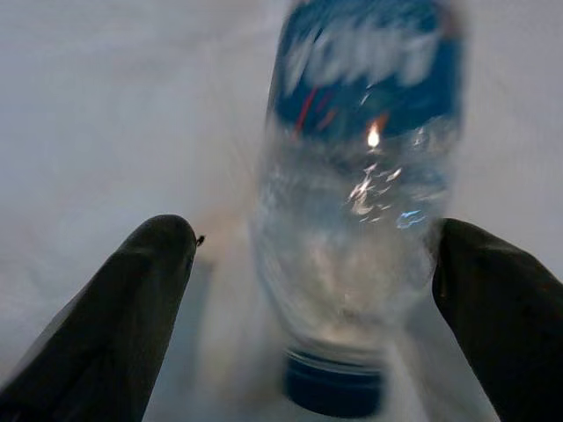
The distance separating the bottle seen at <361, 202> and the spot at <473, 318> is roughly 3.5 centimeters.
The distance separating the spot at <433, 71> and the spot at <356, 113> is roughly 2.2 centimeters.
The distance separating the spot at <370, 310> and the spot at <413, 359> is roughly 2.1 centimeters.
